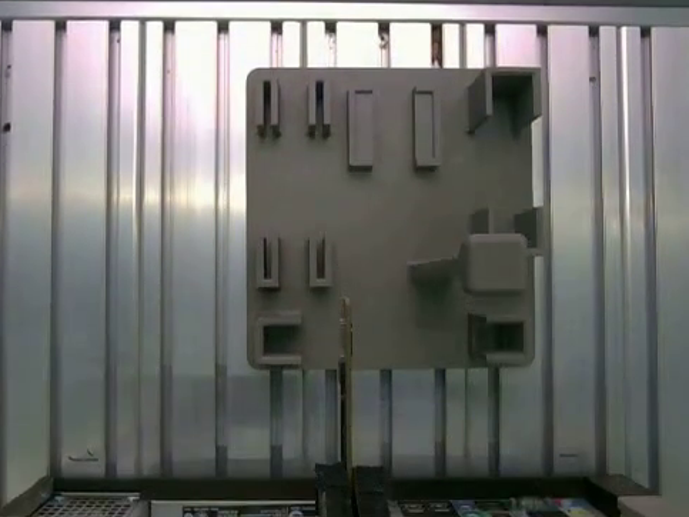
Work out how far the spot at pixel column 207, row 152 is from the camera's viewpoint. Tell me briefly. Around 41.1 cm.
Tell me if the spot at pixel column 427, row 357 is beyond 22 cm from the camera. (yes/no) Yes
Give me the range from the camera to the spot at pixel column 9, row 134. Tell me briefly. Approximately 40.3 cm.
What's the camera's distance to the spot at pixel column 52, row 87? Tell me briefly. Roughly 40.4 cm from the viewpoint.
